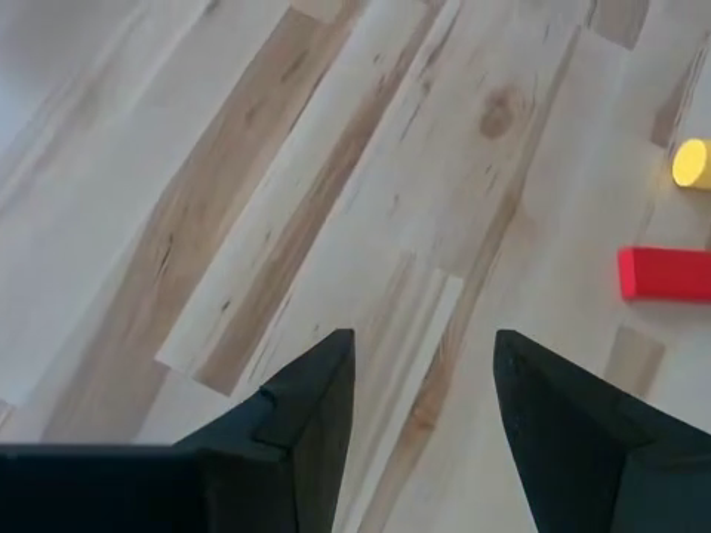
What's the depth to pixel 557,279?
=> Around 27.8 centimeters
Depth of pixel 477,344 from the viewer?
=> Around 26.6 centimeters
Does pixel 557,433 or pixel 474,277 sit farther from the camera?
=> Pixel 474,277
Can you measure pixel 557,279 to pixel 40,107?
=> Around 31.8 centimeters
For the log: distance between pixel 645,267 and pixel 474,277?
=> Around 10.0 centimeters
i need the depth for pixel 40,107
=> Around 28.8 centimeters
